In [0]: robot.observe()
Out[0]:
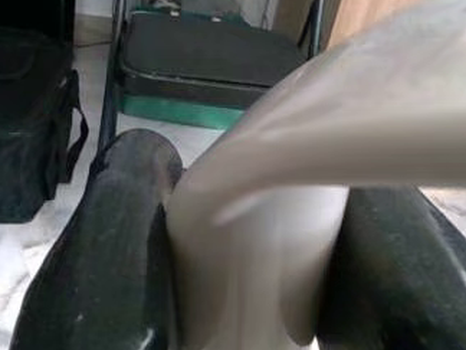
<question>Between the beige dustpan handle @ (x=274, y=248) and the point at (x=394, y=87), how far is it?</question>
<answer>2.3 cm</answer>
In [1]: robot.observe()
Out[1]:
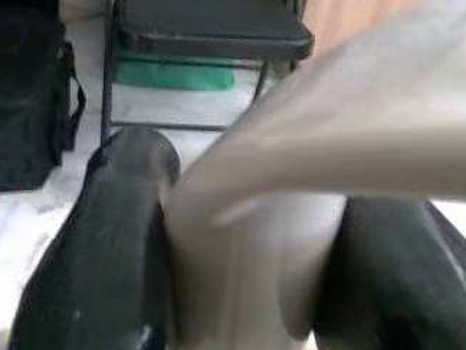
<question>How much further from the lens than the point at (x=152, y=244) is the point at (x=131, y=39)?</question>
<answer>91.8 cm</answer>
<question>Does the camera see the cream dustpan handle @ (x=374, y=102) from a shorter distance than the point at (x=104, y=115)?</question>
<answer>yes</answer>
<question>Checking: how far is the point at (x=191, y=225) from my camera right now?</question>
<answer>6.6 cm</answer>
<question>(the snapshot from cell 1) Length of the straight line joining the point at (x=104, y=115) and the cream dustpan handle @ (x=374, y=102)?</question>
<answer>111.5 cm</answer>
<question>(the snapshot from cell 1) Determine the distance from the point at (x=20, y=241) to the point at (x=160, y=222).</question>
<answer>107.7 cm</answer>
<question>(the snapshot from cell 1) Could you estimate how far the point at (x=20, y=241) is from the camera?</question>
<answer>106.6 cm</answer>
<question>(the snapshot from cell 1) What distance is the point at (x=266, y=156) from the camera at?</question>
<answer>6.9 cm</answer>
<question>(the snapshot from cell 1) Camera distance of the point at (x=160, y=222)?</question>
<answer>7.1 cm</answer>
